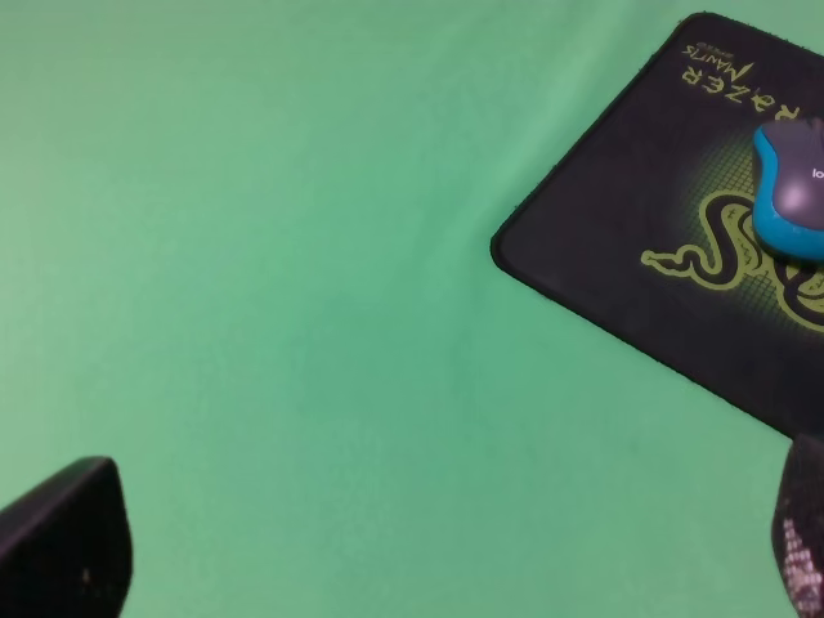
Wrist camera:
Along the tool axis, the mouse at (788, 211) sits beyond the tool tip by 29 cm.
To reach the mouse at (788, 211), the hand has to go right.
